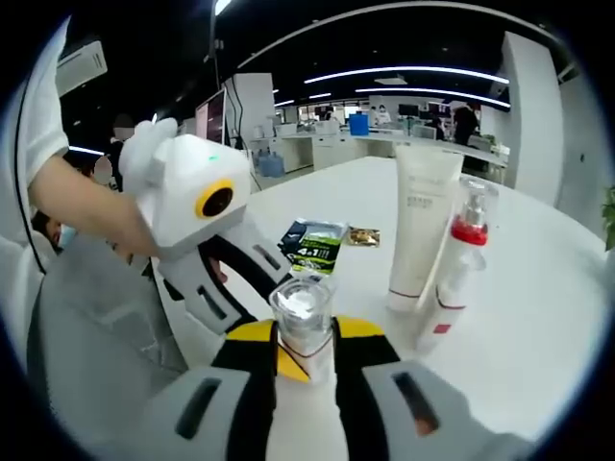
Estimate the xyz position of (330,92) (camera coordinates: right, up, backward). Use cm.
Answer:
(68.8, 389.2, -477.2)

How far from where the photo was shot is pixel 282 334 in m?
0.109

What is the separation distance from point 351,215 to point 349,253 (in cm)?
14.0

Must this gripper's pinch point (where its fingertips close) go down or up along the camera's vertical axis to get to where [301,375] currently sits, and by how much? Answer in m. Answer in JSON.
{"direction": "down", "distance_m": 0.048}

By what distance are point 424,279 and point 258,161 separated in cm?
378.4

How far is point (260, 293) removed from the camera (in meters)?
0.160

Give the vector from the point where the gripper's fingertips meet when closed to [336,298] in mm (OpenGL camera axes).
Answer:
(29, -35, -122)

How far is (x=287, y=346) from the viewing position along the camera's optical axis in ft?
0.368

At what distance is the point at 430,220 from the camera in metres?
0.155

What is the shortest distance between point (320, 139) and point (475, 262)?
3.014 metres

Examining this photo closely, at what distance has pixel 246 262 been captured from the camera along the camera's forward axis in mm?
151

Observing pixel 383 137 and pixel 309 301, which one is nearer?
pixel 309 301

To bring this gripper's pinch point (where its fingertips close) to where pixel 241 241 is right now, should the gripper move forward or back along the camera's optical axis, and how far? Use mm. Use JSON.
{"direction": "forward", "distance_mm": 25}

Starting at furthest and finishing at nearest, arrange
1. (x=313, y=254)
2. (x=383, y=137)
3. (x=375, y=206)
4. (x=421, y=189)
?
(x=383, y=137) > (x=375, y=206) > (x=313, y=254) > (x=421, y=189)

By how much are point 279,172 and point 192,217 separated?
3.640 m

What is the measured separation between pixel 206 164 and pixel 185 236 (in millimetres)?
45

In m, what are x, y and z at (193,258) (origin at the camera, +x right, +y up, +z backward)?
(-0.077, -0.021, -0.123)

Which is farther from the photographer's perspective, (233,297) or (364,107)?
(364,107)

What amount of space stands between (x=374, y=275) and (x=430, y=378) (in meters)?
0.245

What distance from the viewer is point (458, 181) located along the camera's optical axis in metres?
0.130

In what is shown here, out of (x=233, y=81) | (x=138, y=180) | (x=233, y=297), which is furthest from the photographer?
(x=233, y=81)

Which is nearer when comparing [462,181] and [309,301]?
[309,301]

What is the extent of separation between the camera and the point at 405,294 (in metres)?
0.202

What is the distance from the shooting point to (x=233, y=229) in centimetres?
15.3

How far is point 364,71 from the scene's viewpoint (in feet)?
11.736

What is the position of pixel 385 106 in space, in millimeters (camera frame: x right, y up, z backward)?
(2237, 3446, -4565)

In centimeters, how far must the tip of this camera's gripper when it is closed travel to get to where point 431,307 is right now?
9.4
